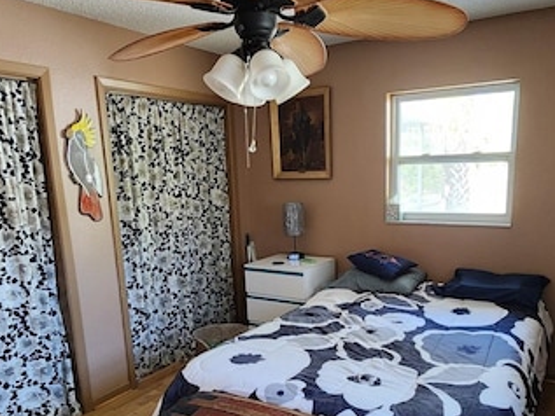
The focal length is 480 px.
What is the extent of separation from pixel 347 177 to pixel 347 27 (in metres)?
2.18

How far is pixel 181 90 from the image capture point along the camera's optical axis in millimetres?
3738

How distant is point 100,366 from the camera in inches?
122

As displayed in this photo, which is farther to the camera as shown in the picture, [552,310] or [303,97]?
[303,97]

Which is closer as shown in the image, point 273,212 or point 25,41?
point 25,41

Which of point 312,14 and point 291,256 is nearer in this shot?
point 312,14

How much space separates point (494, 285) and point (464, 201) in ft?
2.26

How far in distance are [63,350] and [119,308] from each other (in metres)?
0.47

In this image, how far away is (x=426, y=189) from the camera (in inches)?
141

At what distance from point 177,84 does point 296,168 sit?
1.11m

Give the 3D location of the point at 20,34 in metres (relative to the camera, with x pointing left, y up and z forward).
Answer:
(1.37, 0.90, 2.78)

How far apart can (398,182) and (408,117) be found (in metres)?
0.47

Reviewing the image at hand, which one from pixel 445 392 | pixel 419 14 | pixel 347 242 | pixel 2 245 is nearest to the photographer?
pixel 419 14

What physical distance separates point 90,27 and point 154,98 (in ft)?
2.02

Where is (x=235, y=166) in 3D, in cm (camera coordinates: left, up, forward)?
(35, 33, 429)

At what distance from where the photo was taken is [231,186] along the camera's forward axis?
4271 mm

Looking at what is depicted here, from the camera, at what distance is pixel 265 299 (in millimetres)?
3744

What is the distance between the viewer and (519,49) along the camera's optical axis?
3.13 m

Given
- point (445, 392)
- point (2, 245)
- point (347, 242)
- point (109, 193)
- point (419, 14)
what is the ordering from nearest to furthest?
1. point (419, 14)
2. point (445, 392)
3. point (2, 245)
4. point (109, 193)
5. point (347, 242)

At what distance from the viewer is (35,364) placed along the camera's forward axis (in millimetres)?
2734

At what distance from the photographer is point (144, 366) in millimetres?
3456

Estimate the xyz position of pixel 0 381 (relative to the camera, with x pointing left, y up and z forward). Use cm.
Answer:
(150, -96, 258)

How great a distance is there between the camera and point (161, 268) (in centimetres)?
361
